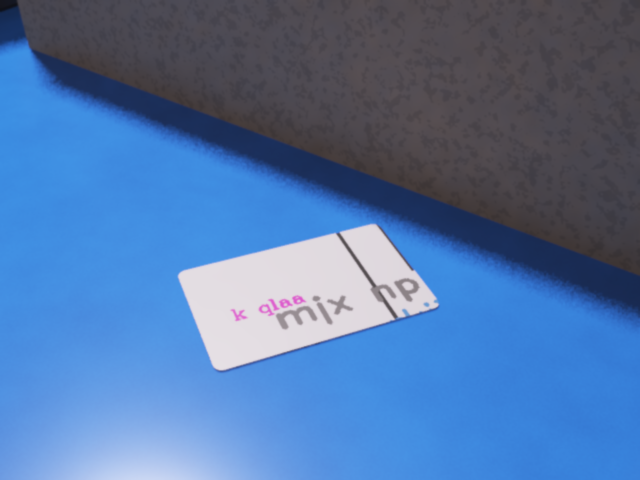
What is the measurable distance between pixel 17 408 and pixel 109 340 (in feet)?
0.12

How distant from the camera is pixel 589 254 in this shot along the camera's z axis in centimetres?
29.4

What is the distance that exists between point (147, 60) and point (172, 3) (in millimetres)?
43

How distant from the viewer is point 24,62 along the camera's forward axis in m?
0.43

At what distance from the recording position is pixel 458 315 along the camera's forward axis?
268 millimetres

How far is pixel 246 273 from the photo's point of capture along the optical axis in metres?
0.28

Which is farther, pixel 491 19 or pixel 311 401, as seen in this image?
pixel 491 19

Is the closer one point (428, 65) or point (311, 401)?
point (311, 401)

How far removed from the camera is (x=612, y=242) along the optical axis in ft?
0.94

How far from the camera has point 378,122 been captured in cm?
32.0

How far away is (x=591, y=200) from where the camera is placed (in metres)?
0.28

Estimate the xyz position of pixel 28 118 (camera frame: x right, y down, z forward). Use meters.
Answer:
(-0.149, -0.062, 0.376)

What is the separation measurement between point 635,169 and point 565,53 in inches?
1.93

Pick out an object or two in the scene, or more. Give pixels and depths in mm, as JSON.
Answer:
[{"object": "card", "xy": [302, 295], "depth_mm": 274}]

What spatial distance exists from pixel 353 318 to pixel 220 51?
0.16 metres

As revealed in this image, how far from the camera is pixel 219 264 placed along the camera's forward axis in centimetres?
28.8

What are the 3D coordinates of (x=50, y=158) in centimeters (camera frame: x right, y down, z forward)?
(-12.7, -3.8, 34.7)

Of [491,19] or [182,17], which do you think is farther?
[182,17]
